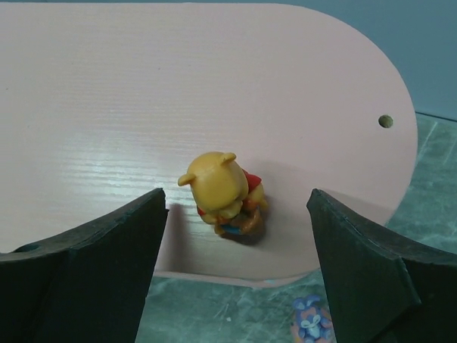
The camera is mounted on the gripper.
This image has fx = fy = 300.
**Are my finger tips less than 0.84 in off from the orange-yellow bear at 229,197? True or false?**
False.

